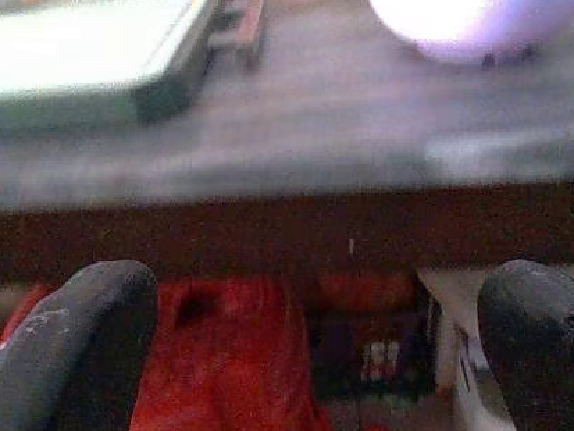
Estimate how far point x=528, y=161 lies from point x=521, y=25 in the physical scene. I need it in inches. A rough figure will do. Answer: Straight line: 3 inches.
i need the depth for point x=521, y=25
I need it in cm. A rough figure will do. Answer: Depth: 29 centimeters.
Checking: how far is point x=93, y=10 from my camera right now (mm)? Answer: Its depth is about 442 millimeters.
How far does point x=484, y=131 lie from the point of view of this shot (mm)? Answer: I'd estimate 252 millimeters.
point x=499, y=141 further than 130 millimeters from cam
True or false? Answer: True.
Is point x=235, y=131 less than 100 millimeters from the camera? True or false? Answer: False.
